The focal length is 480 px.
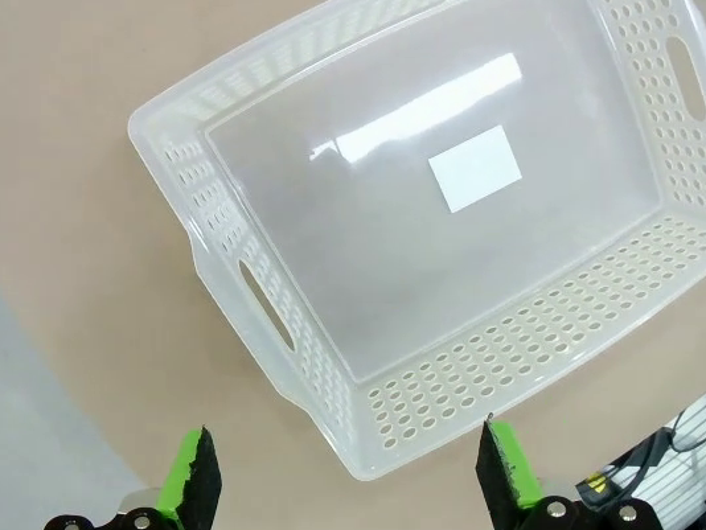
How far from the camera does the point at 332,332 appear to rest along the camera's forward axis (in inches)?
11.54

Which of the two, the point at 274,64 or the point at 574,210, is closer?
the point at 274,64

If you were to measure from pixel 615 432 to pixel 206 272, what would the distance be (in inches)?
13.86

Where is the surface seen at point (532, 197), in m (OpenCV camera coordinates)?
(0.112, -0.043, 0.283)

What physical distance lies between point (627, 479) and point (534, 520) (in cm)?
60.6

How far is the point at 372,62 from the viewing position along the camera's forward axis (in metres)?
0.25

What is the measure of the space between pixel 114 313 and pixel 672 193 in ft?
1.27

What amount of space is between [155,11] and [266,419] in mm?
265

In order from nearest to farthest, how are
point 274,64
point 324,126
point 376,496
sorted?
point 274,64 → point 324,126 → point 376,496

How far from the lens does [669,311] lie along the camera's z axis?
322 mm

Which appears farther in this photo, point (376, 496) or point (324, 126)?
point (376, 496)

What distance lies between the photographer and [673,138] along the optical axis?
10.19 inches

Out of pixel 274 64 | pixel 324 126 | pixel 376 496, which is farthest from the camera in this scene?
pixel 376 496

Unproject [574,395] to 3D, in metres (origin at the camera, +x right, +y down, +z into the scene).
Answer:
(0.170, 0.098, 0.331)

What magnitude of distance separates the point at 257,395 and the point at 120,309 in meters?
0.10

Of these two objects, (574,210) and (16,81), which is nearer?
(16,81)

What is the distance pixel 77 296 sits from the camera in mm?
269

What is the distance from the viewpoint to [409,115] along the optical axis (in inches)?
10.29

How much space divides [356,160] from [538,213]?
0.12 metres

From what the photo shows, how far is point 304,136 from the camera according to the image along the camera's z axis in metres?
0.26

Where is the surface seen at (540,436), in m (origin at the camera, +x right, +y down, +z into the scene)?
(0.147, 0.132, 0.338)

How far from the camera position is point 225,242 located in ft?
0.71

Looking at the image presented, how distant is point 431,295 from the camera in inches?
11.56
